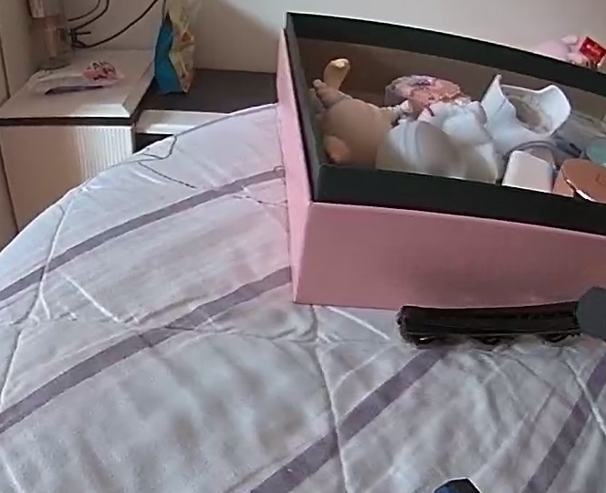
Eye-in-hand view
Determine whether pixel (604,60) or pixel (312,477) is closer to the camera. pixel (312,477)
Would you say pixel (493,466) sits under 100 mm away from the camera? no
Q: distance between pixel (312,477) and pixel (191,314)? 77 mm
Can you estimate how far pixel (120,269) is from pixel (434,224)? 122 mm
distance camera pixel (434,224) 200 mm
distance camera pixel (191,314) 201 mm
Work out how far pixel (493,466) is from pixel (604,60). 1519 mm
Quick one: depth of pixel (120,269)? 215 mm
